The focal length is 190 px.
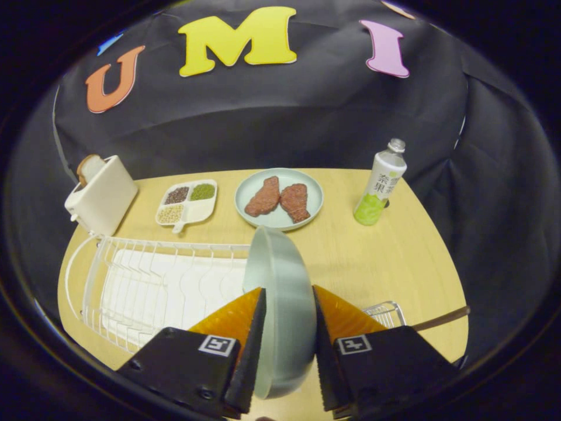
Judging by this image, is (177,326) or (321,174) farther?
(321,174)

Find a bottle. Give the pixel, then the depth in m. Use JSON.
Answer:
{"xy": [379, 184], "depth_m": 0.316}

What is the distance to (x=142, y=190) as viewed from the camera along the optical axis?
0.512 metres

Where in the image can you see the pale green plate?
[283, 303]

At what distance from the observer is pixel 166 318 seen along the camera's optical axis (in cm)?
23.3

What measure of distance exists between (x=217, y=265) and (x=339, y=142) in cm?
58.3

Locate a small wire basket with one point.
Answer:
(385, 312)

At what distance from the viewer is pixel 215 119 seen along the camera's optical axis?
517mm

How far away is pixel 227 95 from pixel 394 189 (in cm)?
62.3

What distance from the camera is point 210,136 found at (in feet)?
1.843

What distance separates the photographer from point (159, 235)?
1.254ft

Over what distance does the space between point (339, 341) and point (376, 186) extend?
33.0 centimetres

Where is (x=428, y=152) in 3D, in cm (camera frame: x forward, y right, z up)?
(58.5, 63.1, 29.3)

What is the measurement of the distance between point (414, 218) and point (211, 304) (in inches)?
20.77

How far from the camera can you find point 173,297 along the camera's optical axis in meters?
0.266

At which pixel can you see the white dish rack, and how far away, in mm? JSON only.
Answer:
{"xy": [142, 286], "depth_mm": 271}

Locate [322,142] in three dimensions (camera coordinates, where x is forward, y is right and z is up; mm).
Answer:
(607, 143, 273)

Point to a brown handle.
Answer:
(441, 319)

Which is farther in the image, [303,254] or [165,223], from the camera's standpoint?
[165,223]

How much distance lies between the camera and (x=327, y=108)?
0.509 metres

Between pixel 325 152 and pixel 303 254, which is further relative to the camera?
pixel 325 152

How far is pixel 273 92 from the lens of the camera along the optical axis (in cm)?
46.6
